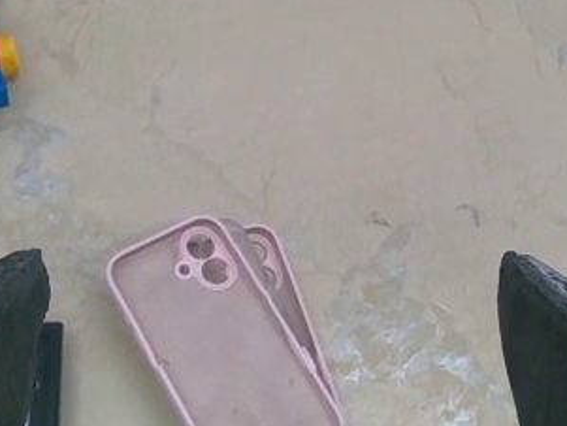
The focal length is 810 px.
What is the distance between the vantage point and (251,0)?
605 millimetres

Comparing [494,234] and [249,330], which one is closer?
[249,330]

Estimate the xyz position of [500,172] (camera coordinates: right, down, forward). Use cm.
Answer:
(15.9, -3.0, 58.5)

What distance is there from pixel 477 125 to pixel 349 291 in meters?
0.175

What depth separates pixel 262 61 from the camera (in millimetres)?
583

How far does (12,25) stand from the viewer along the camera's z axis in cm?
55.1

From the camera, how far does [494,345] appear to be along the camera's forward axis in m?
0.526

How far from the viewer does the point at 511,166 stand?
59.0cm

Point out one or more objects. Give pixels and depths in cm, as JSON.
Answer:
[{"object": "cases", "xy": [230, 385], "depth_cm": 45.2}]

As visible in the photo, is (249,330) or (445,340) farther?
(445,340)

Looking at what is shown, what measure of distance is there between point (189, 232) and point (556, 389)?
379mm

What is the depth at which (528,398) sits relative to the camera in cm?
13.0

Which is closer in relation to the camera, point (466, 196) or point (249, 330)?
point (249, 330)

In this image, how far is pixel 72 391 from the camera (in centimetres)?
45.8

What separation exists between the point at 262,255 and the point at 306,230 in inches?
1.38

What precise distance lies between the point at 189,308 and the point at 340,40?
0.252 m

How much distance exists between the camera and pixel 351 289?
0.521 metres

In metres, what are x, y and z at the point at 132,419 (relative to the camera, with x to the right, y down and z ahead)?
(-0.082, 0.112, 0.459)
